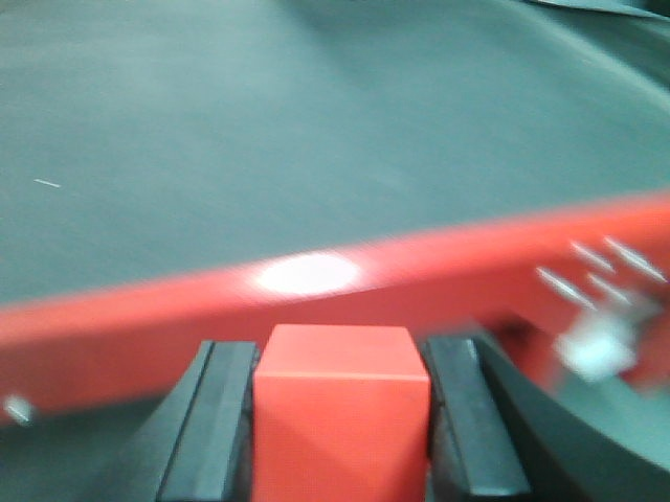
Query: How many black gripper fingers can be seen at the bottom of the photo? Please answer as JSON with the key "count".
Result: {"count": 2}
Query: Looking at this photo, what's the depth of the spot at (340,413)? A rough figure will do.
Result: Depth: 98 mm.
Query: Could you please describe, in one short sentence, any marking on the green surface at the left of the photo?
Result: There is a short, thin, pale line on the green surface.
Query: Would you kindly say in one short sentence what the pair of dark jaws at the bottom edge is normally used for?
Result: They are normally used for gripping and holding objects.
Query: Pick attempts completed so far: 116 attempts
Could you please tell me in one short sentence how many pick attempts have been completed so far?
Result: So far, 116 pick attempts have been completed.
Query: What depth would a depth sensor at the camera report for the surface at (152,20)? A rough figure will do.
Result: 870 mm, roughly.
